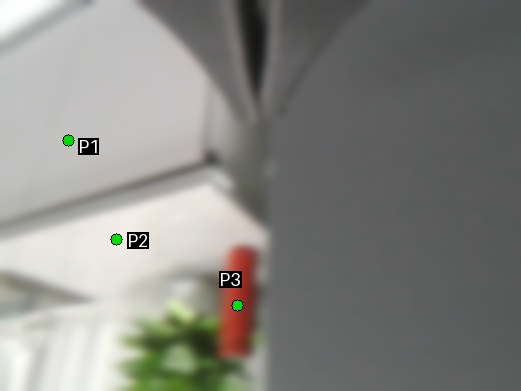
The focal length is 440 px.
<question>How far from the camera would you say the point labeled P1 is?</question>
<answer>40.9 in</answer>
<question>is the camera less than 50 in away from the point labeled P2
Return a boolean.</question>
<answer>true</answer>
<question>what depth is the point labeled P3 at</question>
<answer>35.6 in</answer>
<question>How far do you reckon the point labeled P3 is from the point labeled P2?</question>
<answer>11.8 in</answer>
